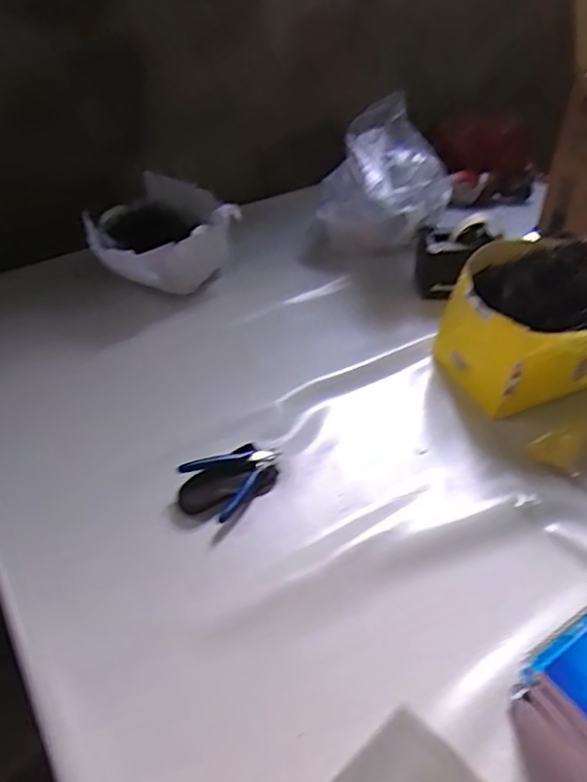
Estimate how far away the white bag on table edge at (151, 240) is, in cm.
105.0
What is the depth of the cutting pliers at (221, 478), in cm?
73.0
